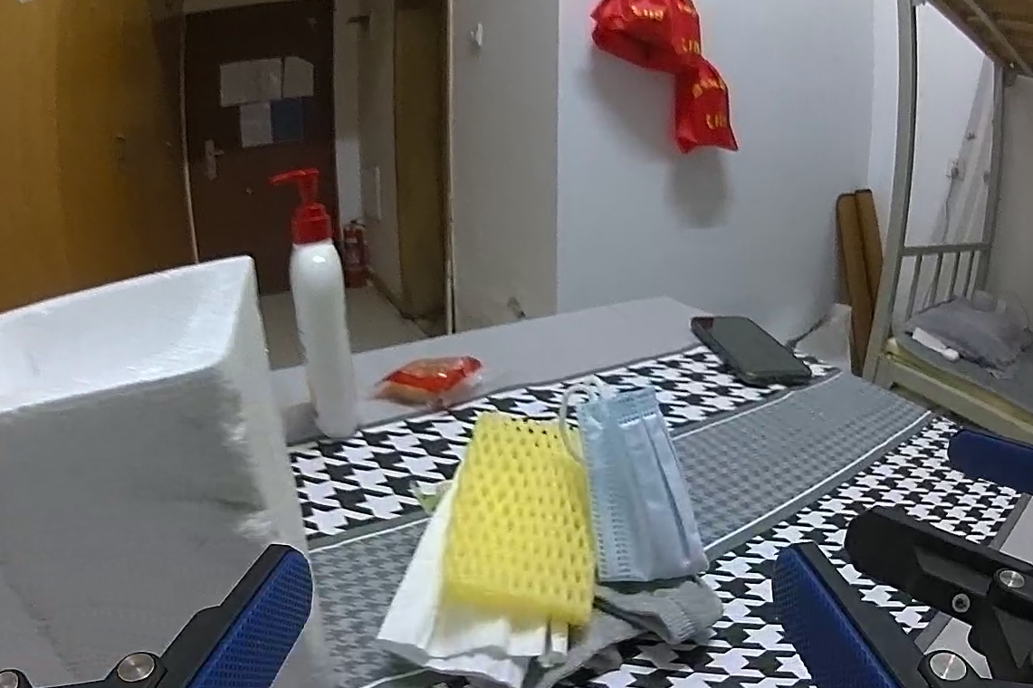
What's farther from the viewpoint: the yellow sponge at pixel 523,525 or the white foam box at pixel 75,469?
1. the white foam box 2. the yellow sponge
2
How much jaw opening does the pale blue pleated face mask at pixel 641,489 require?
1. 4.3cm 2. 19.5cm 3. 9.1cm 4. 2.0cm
1
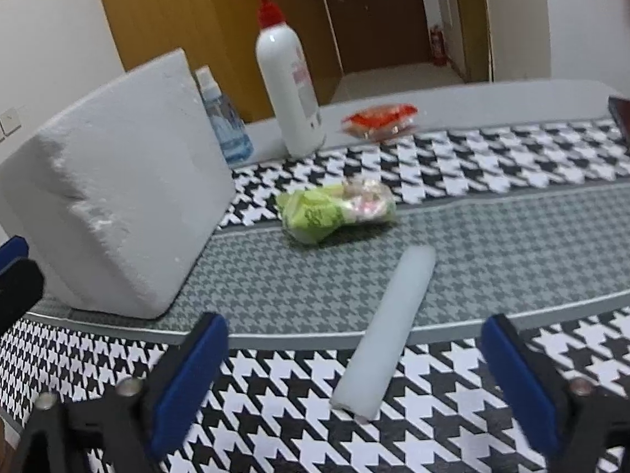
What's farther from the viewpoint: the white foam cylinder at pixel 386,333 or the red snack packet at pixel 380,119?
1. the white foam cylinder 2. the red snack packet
2
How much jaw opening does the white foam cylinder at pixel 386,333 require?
2.2cm.
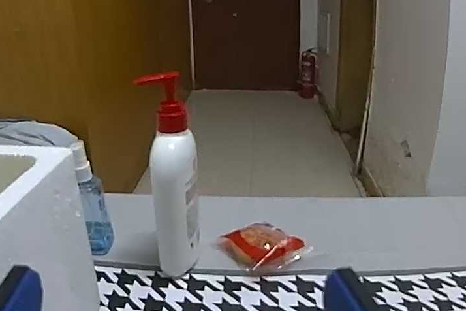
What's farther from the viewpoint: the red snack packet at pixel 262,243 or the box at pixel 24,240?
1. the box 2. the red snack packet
2
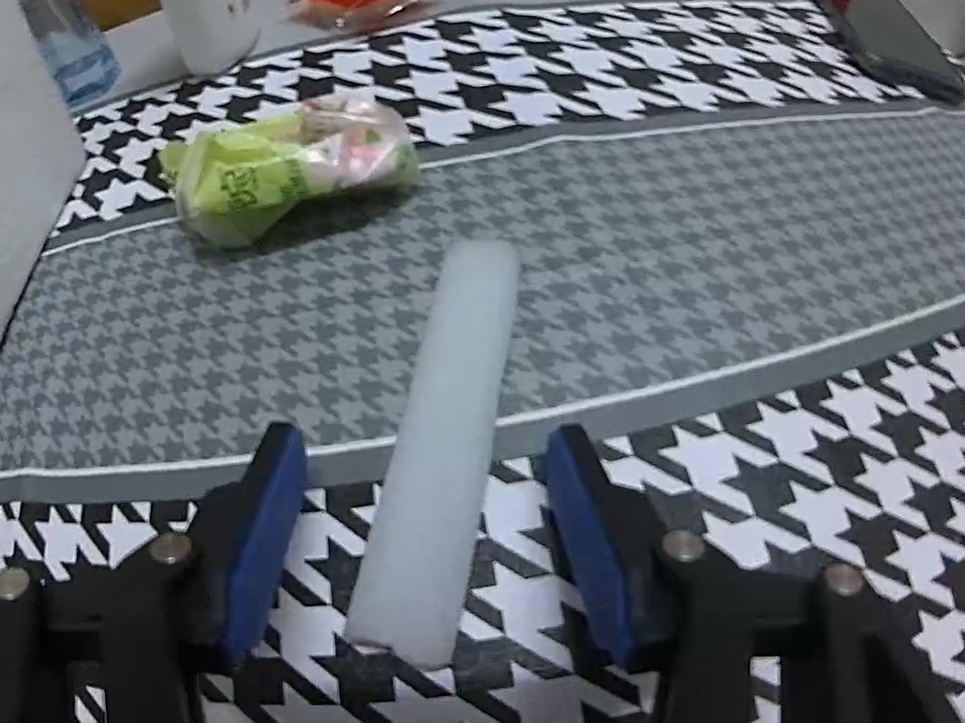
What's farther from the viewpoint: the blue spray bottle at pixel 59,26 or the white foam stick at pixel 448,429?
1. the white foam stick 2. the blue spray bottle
2
